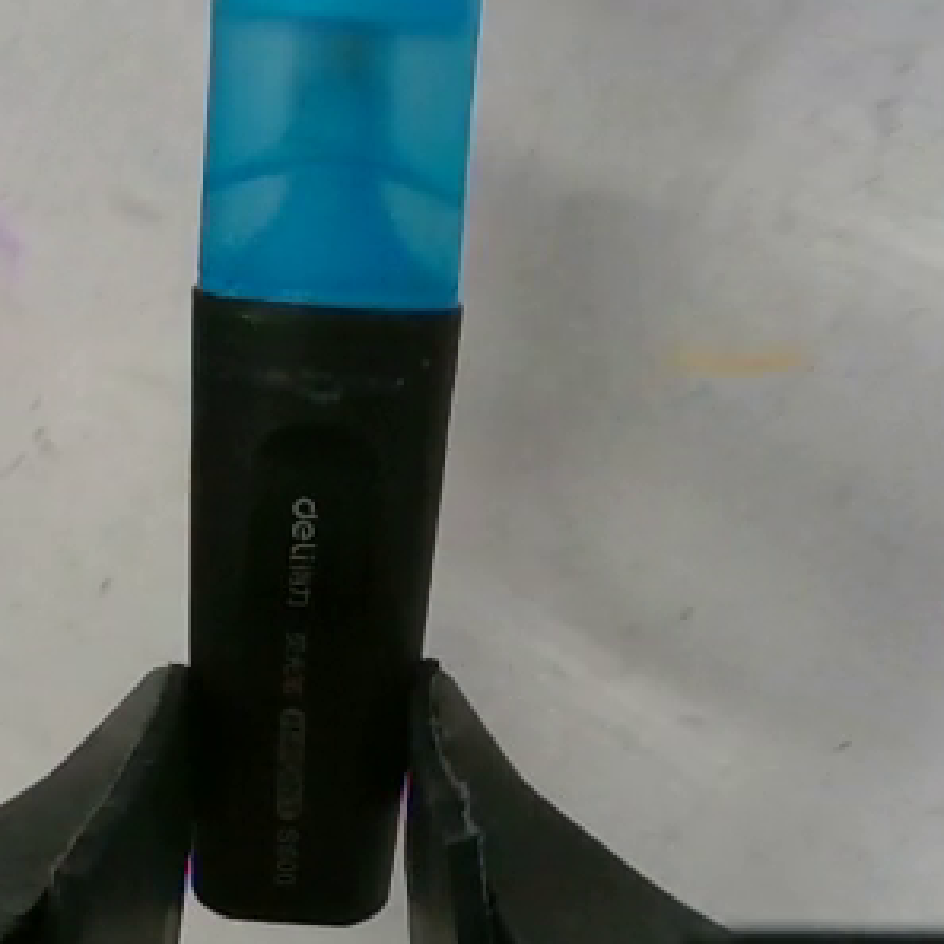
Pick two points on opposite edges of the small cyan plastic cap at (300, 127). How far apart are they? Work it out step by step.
Physical size ≈ 2.6 cm
Opposite edges: (207, 121), (470, 139)
Apparent size = √((470 - 207)² + (139 - 121)²) = 264 px
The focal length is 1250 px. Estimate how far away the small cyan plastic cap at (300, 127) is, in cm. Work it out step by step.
Depth = focal length · physical size / apparent size = 1250 · 2.6 / 264 = 12.3 cm
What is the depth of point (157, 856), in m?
0.105
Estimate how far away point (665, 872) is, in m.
0.231
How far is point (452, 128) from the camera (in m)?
0.121
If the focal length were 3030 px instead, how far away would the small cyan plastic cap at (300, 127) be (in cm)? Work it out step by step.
Depth = focal length · physical size / apparent size = 3030 · 2.6 / 264 = 29.8 cm
